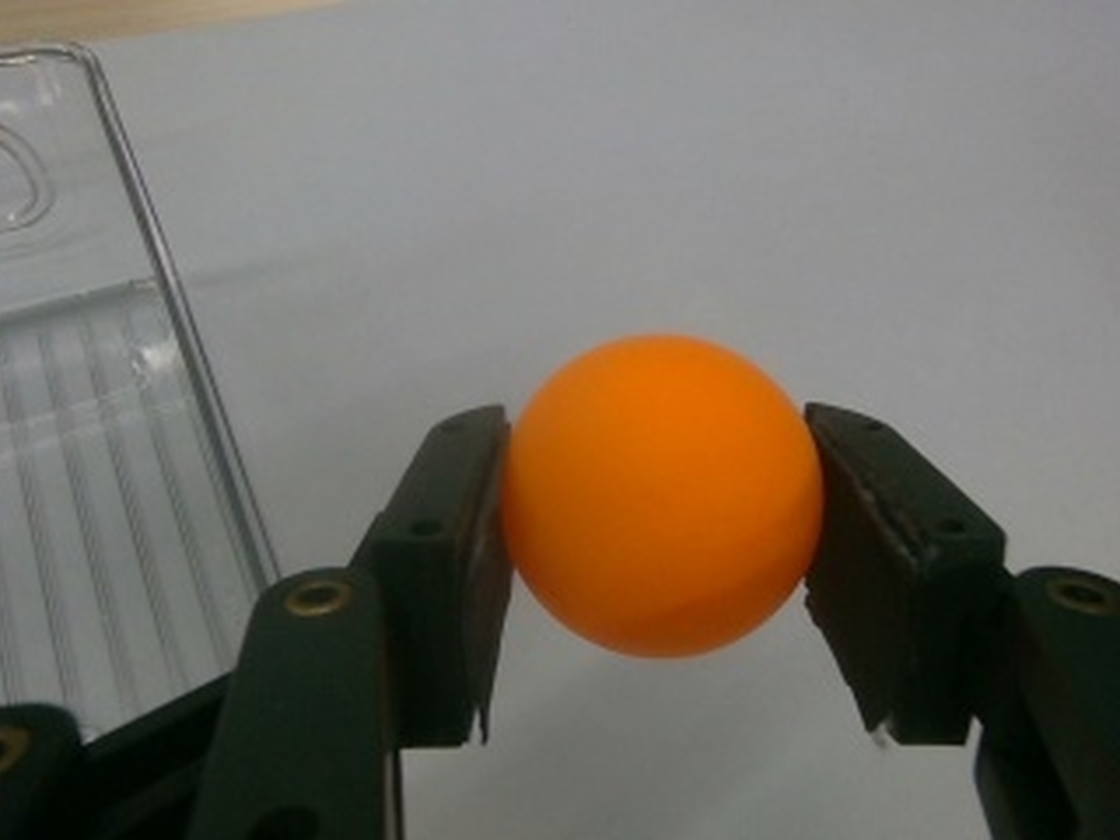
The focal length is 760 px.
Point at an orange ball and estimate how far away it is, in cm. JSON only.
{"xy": [659, 470], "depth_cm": 7.3}
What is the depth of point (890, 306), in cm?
26.7
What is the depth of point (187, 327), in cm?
21.6
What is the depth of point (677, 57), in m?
0.319
